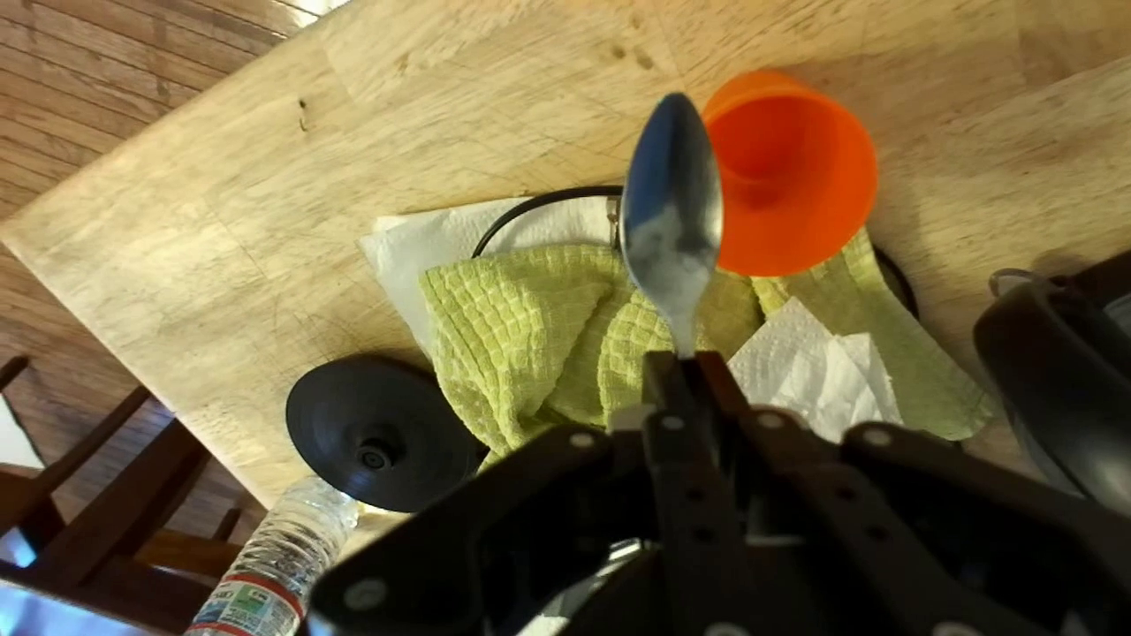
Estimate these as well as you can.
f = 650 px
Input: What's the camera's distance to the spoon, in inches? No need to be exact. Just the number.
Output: 6
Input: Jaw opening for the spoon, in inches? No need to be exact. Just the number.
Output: 1
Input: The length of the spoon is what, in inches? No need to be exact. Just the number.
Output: 2
